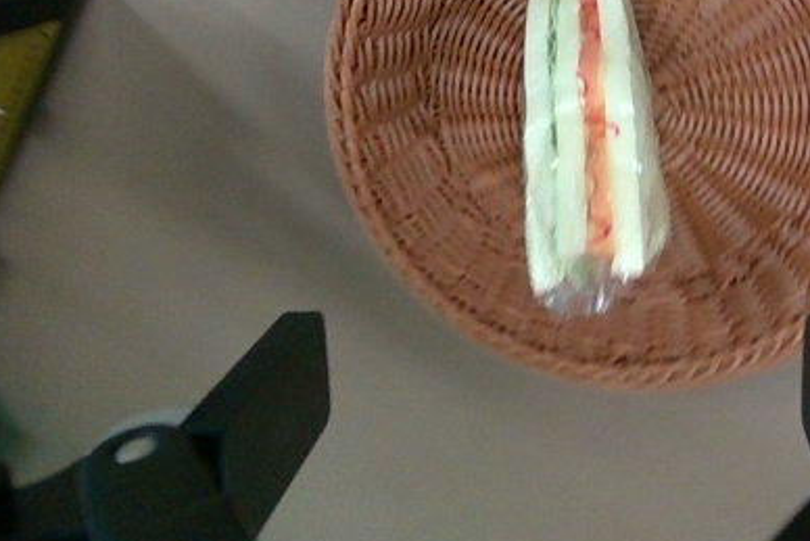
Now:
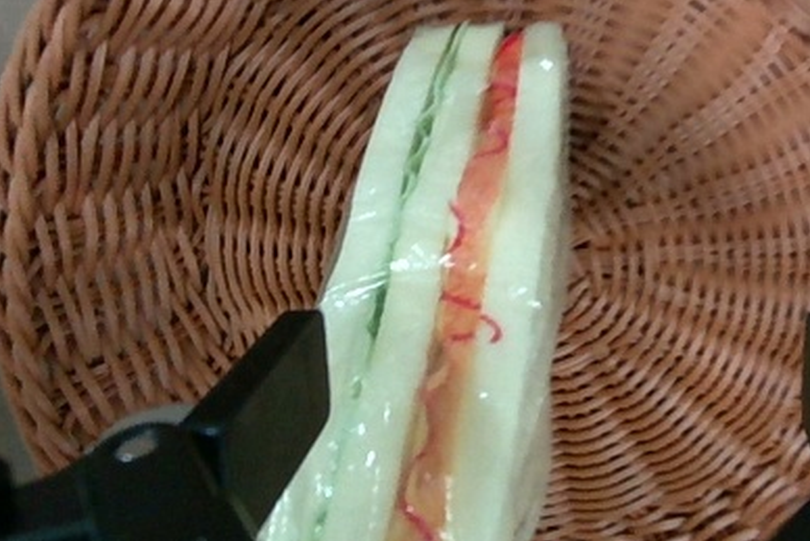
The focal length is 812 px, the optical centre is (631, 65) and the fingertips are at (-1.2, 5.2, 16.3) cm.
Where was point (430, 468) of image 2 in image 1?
[599, 199]
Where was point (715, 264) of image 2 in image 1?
[745, 79]
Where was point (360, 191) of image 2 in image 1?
[527, 78]
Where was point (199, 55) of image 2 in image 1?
[414, 32]
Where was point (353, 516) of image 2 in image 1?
[568, 228]
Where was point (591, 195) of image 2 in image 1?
[659, 56]
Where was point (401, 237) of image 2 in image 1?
[555, 95]
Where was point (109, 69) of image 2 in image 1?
[374, 51]
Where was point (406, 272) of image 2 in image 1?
[562, 111]
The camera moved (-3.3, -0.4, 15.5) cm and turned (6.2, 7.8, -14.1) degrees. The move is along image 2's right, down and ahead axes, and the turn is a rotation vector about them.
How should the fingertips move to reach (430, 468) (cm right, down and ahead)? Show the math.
Match in image 1: (599, 199)
Lens distortion: small
With the camera's turn undone = (599, 199) rotated by (-6.2, -7.8, 14.1) degrees = (442, 267)
Disparity in y = 267 - 468 = -201 px
Pixels from centre = 267 - 65 = 202 px
Depth = (focal length * move down - pixels from centre * move ahead) / disparity = (812 * (-0.4) - 202 * 15.5) / (-201) = (-324.8 - 3131) / (-201) = -3455.8 / (-201) = 17.2 cm
Right of the camera = (x - centre x) * depth / focal length = (430 - 631) * 17.2 / 812 = -4.3 cm
Down from the camera = (y - centre y) * depth / focal length = (468 - 65) * 17.2 / 812 = 8.5 cm
From the fingertips = (right, down, depth) - fingertips = (-4.3, 8.5, 17.2) - (-1.2, 5.2, 16.3) = (-3.1, 3.3, 0.9) cm
Between the fingers? no
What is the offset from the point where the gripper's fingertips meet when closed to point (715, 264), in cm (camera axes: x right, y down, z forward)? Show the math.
Match in image 1: (745, 79)
Lens distortion: small
With the camera's turn undone = (745, 79) rotated by (-6.2, -7.8, 14.1) degrees = (618, 180)
Disparity in x = 618 - 715 = -97 px
Pixels from centre = 618 - 631 = -13 px
Depth = (focal length * move right - pixels from centre * move ahead) / disparity = (812 * (-3.3) - (-13) * 15.5) / (-97) = (-2679.6 - (-201.5)) / (-97) = -2478.1 / (-97) = 25.5 cm
Right of the camera = (x - centre x) * depth / focal length = (715 - 631) * 25.5 / 812 = 2.6 cm
Down from the camera = (y - centre y) * depth / focal length = (264 - 65) * 25.5 / 812 = 6.2 cm
From the fingertips = (right, down, depth) - fingertips = (2.6, 6.2, 25.5) - (-1.2, 5.2, 16.3) = (3.8, 1.0, 9.2) cm
Between the fingers? no
